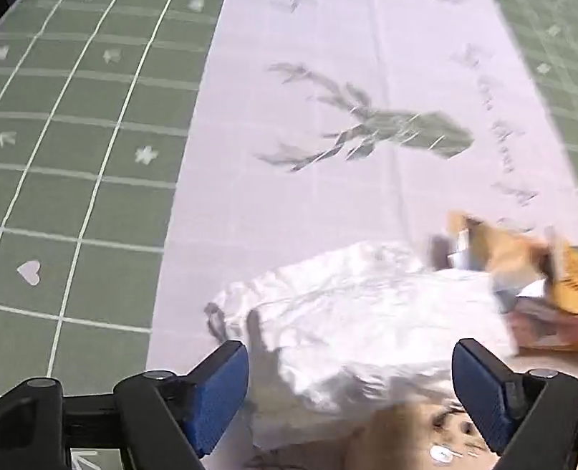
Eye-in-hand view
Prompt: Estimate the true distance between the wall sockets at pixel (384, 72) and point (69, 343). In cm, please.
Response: No wall sockets visible

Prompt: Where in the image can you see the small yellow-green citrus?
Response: Small yellow-green citrus not found

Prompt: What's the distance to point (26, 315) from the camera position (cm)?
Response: 25.3 cm

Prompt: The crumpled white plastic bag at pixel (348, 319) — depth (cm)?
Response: 20.2 cm

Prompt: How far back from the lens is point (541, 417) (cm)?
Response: 7.8 cm

